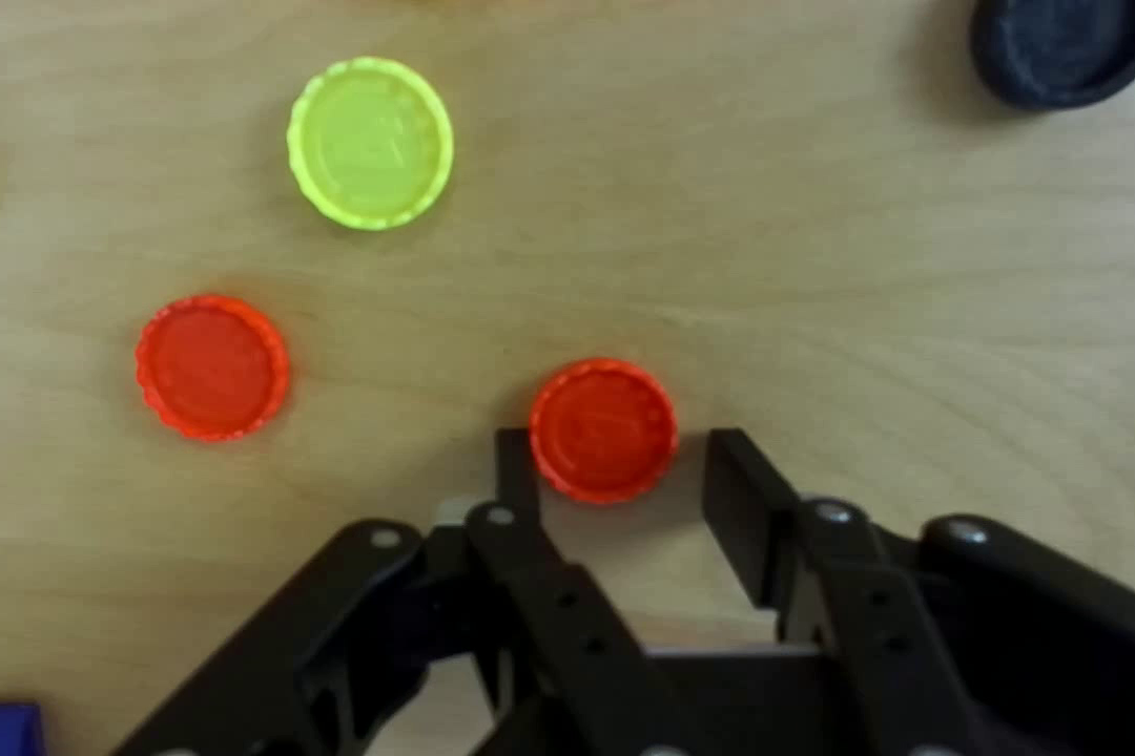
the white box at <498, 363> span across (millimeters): No white box in this image
width of the red token at <604, 431> (millimeters): 32
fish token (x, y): Not in the image
